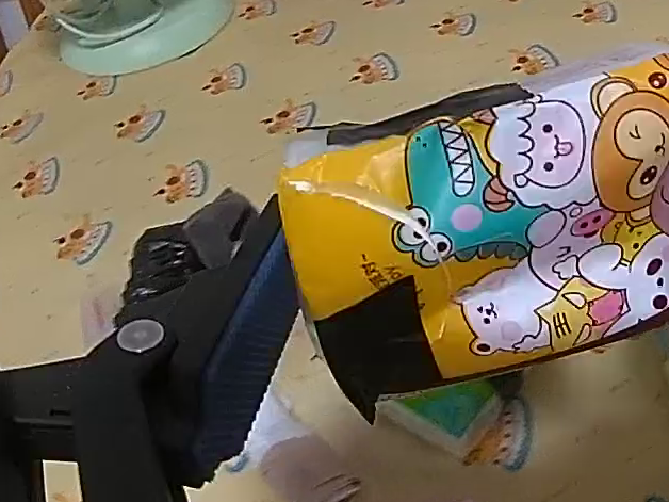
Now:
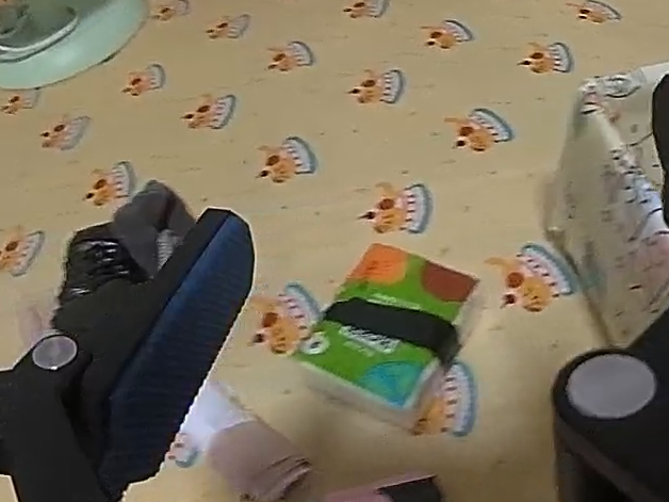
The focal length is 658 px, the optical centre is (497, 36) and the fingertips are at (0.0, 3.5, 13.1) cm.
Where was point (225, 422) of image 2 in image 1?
[279, 434]
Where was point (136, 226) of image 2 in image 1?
[210, 234]
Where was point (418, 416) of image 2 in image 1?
[471, 446]
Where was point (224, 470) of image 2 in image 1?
[273, 481]
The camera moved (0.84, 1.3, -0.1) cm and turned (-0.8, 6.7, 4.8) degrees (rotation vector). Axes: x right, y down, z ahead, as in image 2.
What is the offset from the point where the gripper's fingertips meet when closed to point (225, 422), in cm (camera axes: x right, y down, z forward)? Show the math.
In image 1: (279, 434)
Lens distortion: too large to triangulate
Estimated depth ≈ 21.2 cm
Right of the camera ≈ -10.8 cm
Down from the camera ≈ 15.3 cm
Offset = (right, down, depth) - fingertips = (-10.8, 15.3, 21.2) - (0.0, 3.5, 13.1) = (-10.8, 11.8, 8.1) cm
Is that point where the fingertips would close? no
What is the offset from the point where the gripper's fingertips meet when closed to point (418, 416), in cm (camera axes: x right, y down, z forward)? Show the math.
In image 1: (471, 446)
Lens distortion: too large to triangulate
Estimated depth ≈ 22.7 cm
Right of the camera ≈ -3.1 cm
Down from the camera ≈ 15.0 cm
Offset = (right, down, depth) - fingertips = (-3.1, 15.0, 22.7) - (0.0, 3.5, 13.1) = (-3.1, 11.5, 9.6) cm
Is that point where the fingertips would close? no
